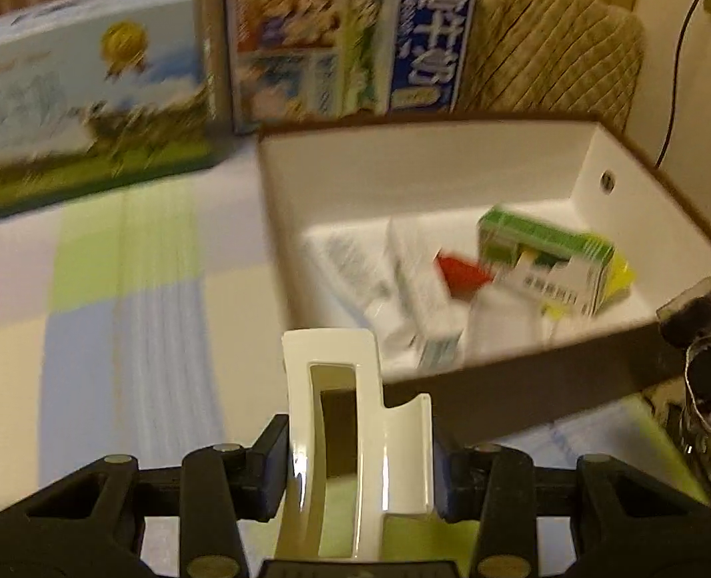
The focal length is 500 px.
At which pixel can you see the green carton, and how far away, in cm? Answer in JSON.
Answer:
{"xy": [546, 256], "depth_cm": 37.4}

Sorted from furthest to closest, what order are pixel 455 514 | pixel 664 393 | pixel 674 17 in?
pixel 674 17 → pixel 664 393 → pixel 455 514

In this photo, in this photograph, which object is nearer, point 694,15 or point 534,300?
point 534,300

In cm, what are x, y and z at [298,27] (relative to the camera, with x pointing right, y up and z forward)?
(-6.3, 28.6, 49.0)

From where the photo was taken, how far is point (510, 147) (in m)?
0.45

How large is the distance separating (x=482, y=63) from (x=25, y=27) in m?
0.57

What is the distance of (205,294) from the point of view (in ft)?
1.34

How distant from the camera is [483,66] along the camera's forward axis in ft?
2.07

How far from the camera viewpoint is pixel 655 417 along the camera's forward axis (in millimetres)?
346

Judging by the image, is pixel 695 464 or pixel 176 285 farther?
pixel 176 285

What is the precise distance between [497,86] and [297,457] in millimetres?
658

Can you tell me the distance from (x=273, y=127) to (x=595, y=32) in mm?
594

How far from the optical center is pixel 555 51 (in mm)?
653

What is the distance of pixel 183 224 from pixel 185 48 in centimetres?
17.4

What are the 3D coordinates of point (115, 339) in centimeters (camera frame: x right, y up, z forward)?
(-19.5, -4.0, 37.0)

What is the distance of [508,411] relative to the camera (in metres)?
0.29

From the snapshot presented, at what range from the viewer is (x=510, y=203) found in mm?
508

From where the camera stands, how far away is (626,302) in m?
0.43
